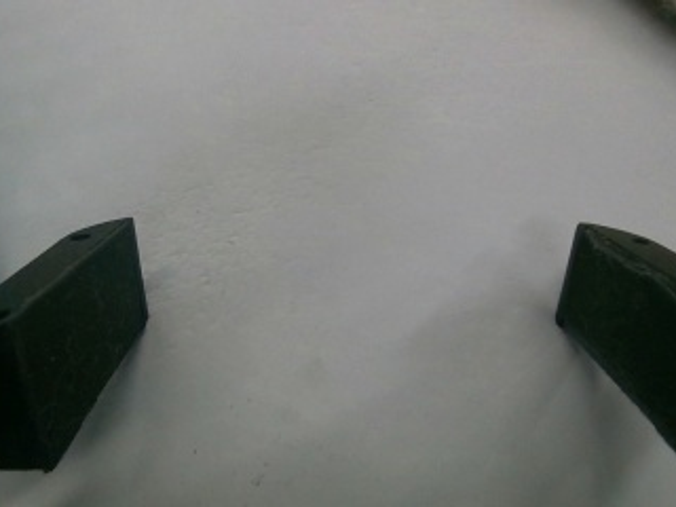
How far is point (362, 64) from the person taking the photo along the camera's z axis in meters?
0.133

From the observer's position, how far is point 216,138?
4.64 inches

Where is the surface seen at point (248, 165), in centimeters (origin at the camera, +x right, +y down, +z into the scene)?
(-2.3, -2.2, 11.5)

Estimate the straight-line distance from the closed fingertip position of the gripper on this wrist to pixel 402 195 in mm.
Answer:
23

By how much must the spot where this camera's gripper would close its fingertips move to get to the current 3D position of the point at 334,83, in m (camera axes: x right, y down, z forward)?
(-0.007, -0.055, 0.016)

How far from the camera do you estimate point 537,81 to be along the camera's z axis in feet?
0.442

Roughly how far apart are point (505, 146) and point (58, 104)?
121 millimetres

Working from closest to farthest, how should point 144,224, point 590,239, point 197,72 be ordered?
1. point 590,239
2. point 144,224
3. point 197,72

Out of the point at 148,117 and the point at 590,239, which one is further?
the point at 148,117

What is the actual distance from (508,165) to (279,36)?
76 mm

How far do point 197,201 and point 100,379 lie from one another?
0.162 feet

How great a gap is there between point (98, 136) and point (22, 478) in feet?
0.263

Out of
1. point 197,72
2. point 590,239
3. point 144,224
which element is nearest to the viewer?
point 590,239

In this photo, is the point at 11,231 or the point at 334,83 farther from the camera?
the point at 334,83

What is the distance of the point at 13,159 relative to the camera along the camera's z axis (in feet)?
0.364

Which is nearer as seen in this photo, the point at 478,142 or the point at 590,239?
the point at 590,239

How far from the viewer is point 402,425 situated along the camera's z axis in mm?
90

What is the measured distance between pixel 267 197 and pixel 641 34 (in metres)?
0.131

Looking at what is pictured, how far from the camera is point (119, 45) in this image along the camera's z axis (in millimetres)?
130

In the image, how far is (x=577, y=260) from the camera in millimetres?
87

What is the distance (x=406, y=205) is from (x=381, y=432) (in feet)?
0.173

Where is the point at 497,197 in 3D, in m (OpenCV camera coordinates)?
(0.040, -0.014, 0.116)

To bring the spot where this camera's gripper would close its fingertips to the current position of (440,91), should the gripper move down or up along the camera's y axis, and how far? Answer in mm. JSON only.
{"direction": "up", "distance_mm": 52}

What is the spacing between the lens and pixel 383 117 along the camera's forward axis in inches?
4.91

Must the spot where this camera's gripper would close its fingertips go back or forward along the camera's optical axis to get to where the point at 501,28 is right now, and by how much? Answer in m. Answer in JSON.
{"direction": "forward", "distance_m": 0.030}

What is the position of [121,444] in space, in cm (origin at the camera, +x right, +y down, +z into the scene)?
(-4.1, 3.6, 8.5)

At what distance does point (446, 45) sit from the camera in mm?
139
